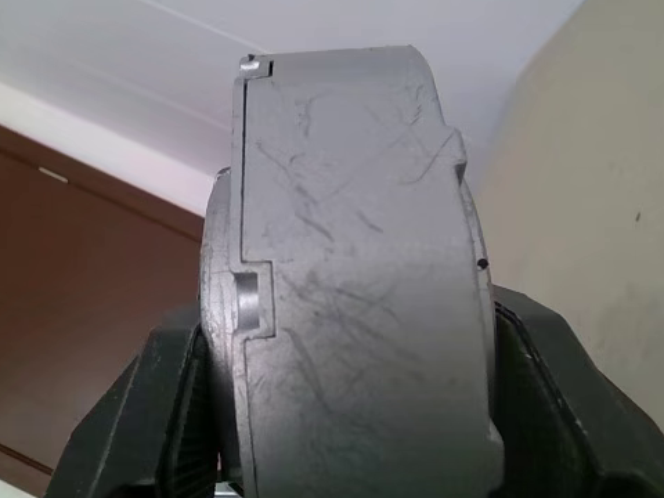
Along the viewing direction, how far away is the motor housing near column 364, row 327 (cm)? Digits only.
6.9
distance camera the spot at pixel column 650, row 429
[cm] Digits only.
6.5
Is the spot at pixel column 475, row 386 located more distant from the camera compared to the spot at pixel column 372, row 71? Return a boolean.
False
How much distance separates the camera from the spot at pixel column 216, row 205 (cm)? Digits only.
8.5
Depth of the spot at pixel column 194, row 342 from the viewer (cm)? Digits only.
7.4
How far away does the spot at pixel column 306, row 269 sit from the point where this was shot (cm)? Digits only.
7.1
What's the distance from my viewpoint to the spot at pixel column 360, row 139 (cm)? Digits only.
8.3
